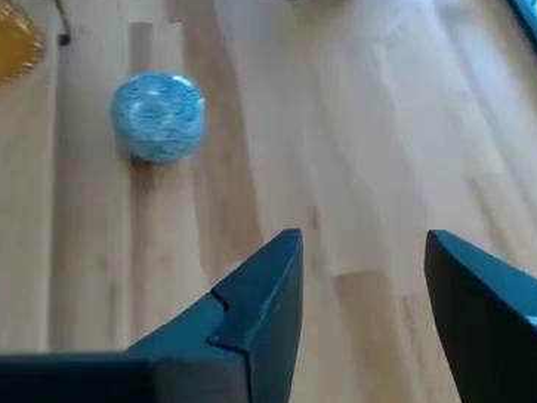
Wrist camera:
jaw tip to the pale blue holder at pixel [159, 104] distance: 0.261 m.
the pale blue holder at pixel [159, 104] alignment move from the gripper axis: 0.127 m to the left / 0.021 m down.
